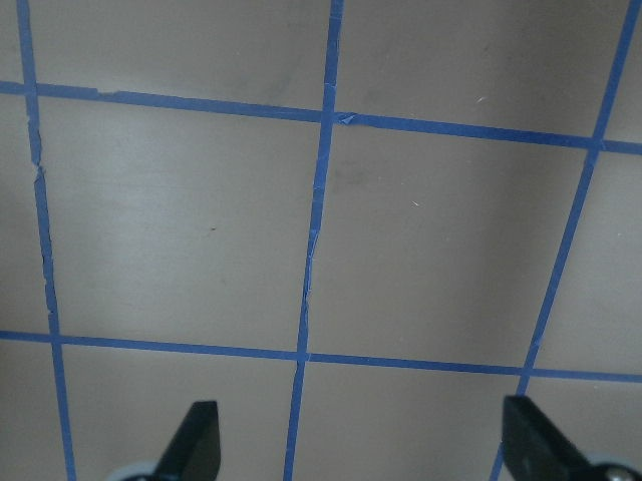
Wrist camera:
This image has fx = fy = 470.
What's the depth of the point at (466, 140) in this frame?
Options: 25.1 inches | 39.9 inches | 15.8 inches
15.8 inches
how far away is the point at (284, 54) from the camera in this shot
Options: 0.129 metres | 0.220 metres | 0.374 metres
0.374 metres
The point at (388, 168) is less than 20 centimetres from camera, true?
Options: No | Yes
No
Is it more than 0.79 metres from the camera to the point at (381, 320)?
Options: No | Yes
No
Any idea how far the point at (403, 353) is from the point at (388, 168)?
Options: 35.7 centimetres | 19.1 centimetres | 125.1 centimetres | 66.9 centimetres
19.1 centimetres
